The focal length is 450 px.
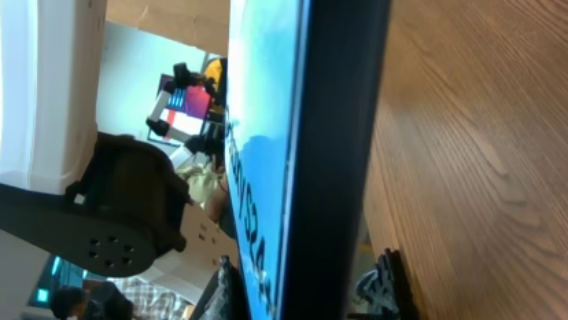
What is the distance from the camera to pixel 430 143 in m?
0.609

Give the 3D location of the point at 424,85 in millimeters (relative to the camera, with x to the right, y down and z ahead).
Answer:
(206, -109, 655)

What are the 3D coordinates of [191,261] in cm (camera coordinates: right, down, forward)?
(-7.1, 7.7, 34.4)

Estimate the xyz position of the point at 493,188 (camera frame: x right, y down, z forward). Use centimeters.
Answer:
(21.8, 2.9, 47.6)

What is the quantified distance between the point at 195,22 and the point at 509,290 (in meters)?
0.649

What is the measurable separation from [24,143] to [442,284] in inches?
17.64

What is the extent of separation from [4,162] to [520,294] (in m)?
0.430

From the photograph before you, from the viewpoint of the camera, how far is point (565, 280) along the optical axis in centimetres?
37.4

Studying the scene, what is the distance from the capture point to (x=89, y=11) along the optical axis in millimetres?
236

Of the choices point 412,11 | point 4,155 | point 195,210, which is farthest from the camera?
point 412,11

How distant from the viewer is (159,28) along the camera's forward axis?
810mm

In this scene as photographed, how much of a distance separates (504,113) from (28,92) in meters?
0.451

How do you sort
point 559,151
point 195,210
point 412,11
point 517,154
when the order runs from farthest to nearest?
point 412,11 → point 517,154 → point 559,151 → point 195,210

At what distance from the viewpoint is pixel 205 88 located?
250.1 cm

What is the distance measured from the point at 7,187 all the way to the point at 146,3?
58.4 cm

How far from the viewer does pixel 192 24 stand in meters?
0.806

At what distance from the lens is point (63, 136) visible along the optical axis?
27.4cm

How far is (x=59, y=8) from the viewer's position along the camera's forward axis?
0.225 metres

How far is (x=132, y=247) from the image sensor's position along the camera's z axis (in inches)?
12.40

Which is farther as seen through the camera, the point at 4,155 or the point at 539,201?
the point at 539,201

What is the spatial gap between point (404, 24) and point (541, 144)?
0.410 metres

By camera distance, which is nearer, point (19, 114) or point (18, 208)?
point (19, 114)

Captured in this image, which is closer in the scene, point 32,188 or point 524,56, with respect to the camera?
point 32,188
